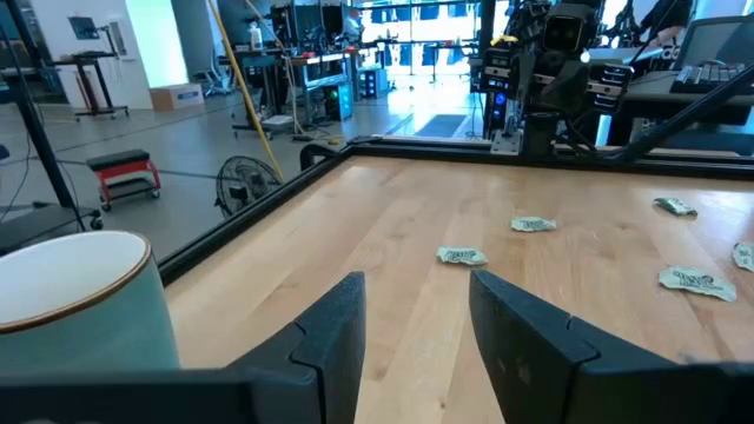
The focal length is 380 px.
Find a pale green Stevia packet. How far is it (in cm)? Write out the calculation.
Location: (454, 254)
Edges: (437, 252), (485, 258)
Apparent span = √((485 - 437)² + (258 - 252)²) = 48 px
Physical span ≈ 5.1 cm
Depth = focal length × physical span / apparent span = 380 × 5.1 / 48 = 40.4 cm
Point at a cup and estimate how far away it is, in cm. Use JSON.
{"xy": [85, 316], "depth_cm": 18.0}
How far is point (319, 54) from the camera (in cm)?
411.8
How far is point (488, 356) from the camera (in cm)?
9.2
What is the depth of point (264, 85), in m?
4.54
